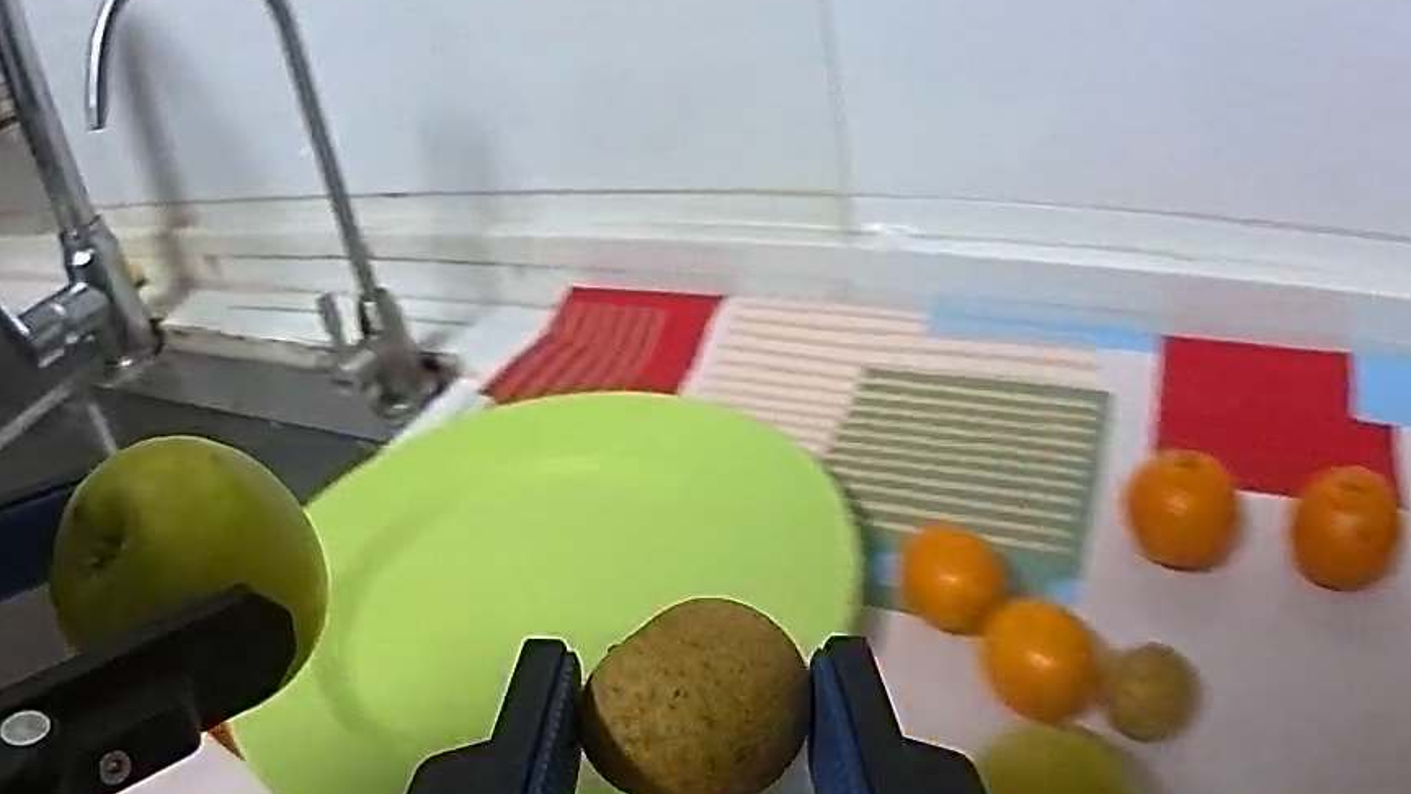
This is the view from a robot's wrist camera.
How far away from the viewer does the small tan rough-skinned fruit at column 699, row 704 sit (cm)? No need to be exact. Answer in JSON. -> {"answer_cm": 10}
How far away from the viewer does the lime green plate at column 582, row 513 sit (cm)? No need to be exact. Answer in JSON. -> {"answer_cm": 38}
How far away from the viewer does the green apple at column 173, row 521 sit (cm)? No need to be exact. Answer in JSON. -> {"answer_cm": 14}
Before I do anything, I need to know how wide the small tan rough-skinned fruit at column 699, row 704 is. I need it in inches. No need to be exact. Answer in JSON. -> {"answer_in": 1}
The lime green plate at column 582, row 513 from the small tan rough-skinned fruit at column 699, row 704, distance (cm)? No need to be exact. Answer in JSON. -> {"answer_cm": 28}
